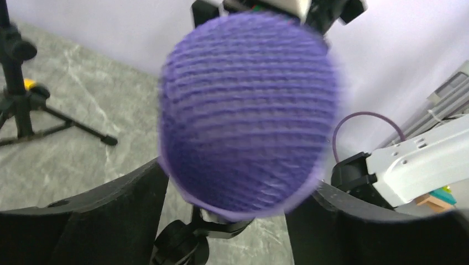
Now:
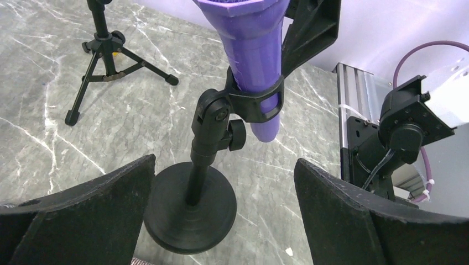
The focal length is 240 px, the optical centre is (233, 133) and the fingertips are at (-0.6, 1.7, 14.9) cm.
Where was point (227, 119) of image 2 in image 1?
[191, 251]
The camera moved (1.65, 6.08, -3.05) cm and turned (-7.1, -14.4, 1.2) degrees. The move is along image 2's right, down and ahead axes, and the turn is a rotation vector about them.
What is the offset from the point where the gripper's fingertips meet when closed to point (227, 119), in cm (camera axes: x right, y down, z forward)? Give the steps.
Same point in image 1: (191, 251)
Lens distortion: small
Without the rotation = (191, 251) rotated by (7.1, 14.4, -1.2) degrees = (254, 215)
Shift in y = 215 − 119 = 96 px
Pixels from centre = 215 − 133 = 82 px
Depth = (focal length × move down − pixels from centre × move ahead) ÷ shift = (240 × 6.08 − 82 × (-3.05)) ÷ 96 = (1459.2 − (-250.1)) ÷ 96 = 1709.3 ÷ 96 = 17.8 cm
Right of the camera = (x − centre x) × depth ÷ focal length = (227 − 233) × 17.8 ÷ 240 = -0.4 cm
Down from the camera = (y − centre y) × depth ÷ focal length = (119 − 133) × 17.8 ÷ 240 = -1.0 cm
Offset = (right, down, depth) − fingertips = (-0.4, -1.0, 17.8) − (-0.6, 1.7, 14.9) = (0.2, -2.7, 2.9) cm
If I closed now, would that point be between the fingertips? no
